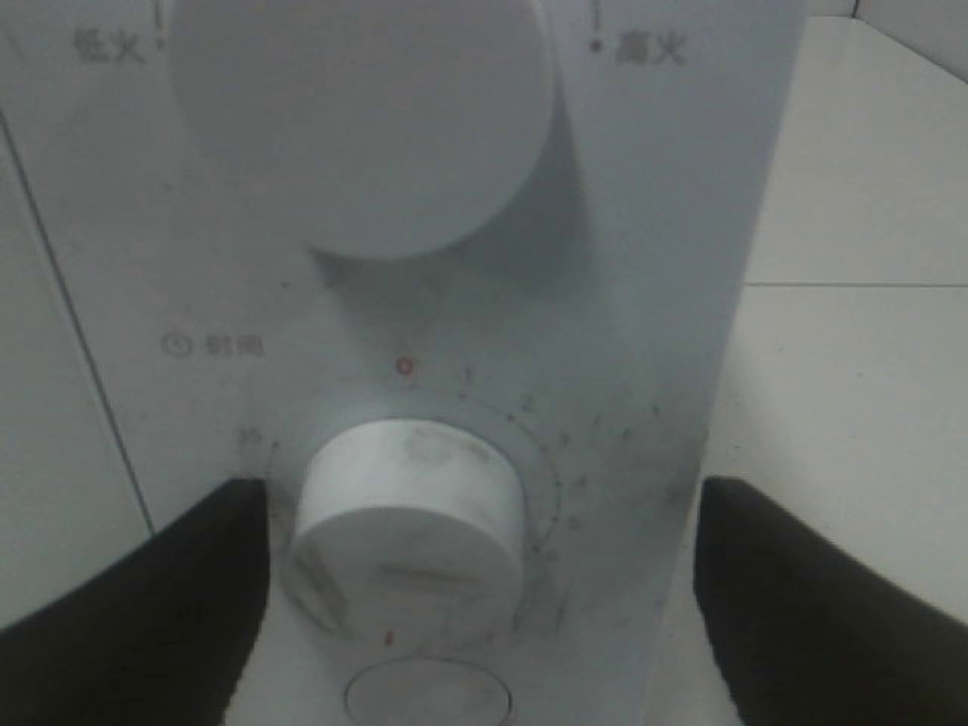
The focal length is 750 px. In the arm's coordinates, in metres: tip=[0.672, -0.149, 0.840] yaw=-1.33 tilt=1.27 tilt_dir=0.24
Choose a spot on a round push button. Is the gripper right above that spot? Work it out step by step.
Round push button: at (431, 701)
Where the gripper would land: (484, 528)
Gap right in the image ≈ -0.009 m
Gap up in the image ≈ 0.005 m (measured parallel to the ground, though from here the point appears below the landing spot)
Image right, in the arm's axes = (cos(yaw), sin(yaw)) = (cos(-1.33), sin(-1.33)) = (0.238, -0.971)
Image up, in the arm's axes = (-sin(yaw), cos(yaw)) = (0.971, 0.238)
Move = gap right × image right + gap up × image up = -0.009 × (0.238, -0.971) + 0.005 × (0.971, 0.238) = (0.003, 0.010) m
New position = tip + move = (0.672, -0.149) + (0.003, 0.010) = (0.675, -0.139) m
Length of the move = √(0.003² + 0.010²) = 0.010 m
Lined up (within 0.02 m)? 0.010 < 0.02, so yes
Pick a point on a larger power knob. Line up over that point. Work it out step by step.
Larger power knob: at (365, 123)
Where the gripper would land: (484, 528)
Gap right in the image ≈ -0.015 m
Gap up in the image ≈ -0.002 m
Image right, in the arm's axes = (cos(yaw), sin(yaw)) = (cos(-1.33), sin(-1.33)) = (0.238, -0.971)
Image up, in the arm's axes = (-sin(yaw), cos(yaw)) = (0.971, 0.238)
Move = gap right × image right + gap up × image up = -0.015 × (0.238, -0.971) + (-0.002) × (0.971, 0.238) = (-0.006, 0.014) m
New position = tip + move = (0.672, -0.149) + (-0.006, 0.014) = (0.666, -0.135) m
Length of the move = √((-0.006)² + 0.014²) = 0.015 m
Lined up before the move (within 0.02 m)? 0.015 < 0.02, so yes
